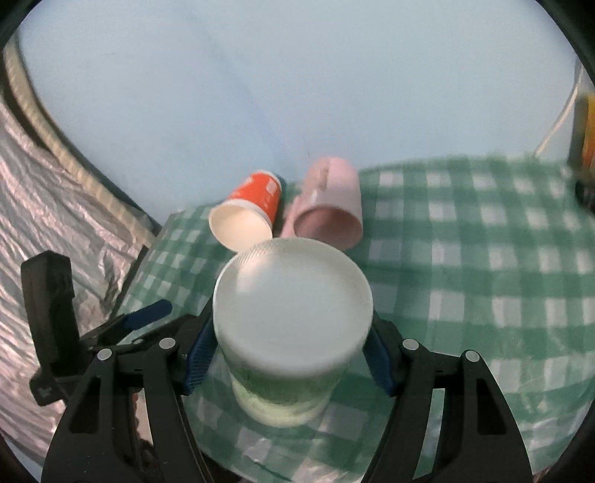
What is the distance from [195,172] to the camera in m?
0.426

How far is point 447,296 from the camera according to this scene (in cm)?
17.2

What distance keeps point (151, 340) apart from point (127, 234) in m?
0.616

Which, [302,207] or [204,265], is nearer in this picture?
[302,207]

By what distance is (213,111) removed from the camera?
11.92 inches

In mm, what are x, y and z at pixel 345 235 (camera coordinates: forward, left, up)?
(257, -63, 7)

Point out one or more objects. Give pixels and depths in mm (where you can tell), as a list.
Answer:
- green-patterned paper cup (294, 297): 89 mm
- checked tablecloth (465, 260): 182 mm
- silver foil sheet (56, 223)

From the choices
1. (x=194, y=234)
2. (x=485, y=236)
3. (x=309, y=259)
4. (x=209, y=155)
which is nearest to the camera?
(x=309, y=259)

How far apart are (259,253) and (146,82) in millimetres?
393

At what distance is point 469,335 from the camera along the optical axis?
0.141m

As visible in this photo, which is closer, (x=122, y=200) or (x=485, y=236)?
(x=485, y=236)

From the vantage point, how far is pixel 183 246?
42.5 cm

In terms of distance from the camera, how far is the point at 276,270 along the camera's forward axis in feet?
0.320

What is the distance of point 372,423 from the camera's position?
0.445 ft

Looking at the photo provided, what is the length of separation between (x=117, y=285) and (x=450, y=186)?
813 millimetres

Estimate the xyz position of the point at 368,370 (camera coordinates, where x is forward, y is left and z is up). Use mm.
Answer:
(168, -68, -111)

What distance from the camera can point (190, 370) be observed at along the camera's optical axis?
65mm

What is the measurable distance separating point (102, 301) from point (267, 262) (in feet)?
2.222
